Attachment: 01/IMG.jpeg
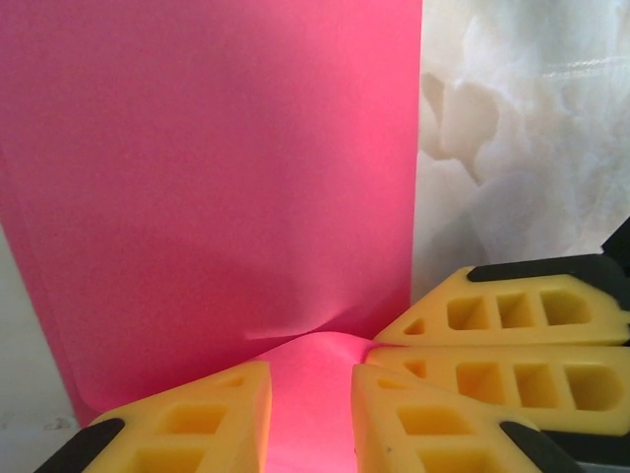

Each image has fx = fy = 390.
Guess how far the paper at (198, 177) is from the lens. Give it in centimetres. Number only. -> 7.9
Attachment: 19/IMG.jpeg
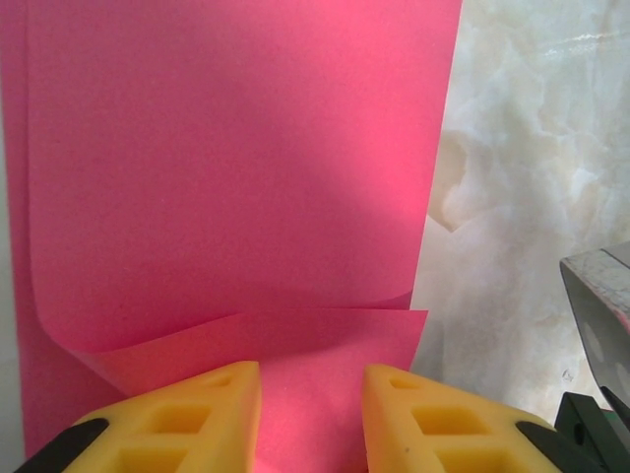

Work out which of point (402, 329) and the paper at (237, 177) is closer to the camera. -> paper at (237, 177)
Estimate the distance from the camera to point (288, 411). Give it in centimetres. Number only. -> 10.1
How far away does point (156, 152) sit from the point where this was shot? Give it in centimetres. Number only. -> 7.2
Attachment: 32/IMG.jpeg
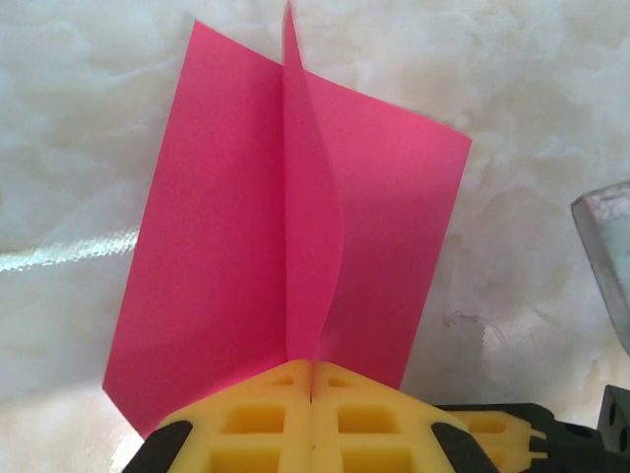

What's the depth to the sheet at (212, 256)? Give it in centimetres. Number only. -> 11.5
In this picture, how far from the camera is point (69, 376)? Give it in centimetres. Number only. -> 10.9
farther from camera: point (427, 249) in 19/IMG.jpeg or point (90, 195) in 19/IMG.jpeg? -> point (427, 249) in 19/IMG.jpeg
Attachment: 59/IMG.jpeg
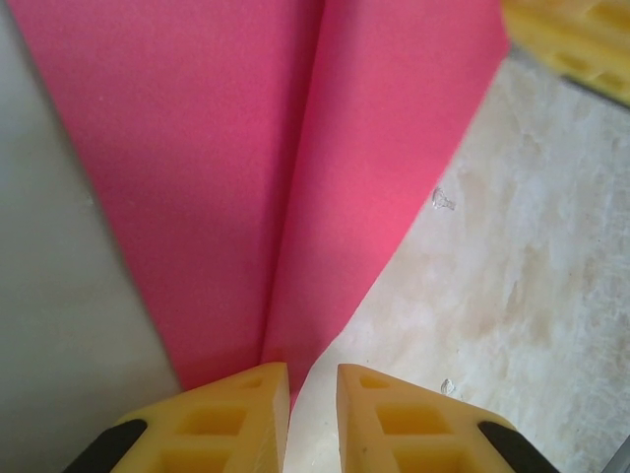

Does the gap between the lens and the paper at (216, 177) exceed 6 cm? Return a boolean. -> true
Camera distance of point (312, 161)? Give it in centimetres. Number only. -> 8.5
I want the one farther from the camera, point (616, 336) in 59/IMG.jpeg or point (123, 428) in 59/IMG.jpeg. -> point (616, 336) in 59/IMG.jpeg
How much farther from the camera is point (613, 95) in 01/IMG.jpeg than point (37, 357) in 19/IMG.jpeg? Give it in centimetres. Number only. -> 10.0
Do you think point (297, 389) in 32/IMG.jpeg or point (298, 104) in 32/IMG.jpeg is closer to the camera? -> point (297, 389) in 32/IMG.jpeg
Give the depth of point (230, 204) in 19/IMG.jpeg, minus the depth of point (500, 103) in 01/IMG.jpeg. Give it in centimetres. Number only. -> -4.5
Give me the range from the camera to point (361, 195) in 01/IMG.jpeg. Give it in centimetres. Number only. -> 10.5
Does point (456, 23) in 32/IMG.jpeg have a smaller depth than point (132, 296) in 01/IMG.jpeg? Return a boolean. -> false
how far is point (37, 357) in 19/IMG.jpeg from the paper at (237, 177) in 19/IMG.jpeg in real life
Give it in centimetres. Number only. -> 4.9
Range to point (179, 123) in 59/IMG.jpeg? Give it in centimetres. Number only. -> 7.1
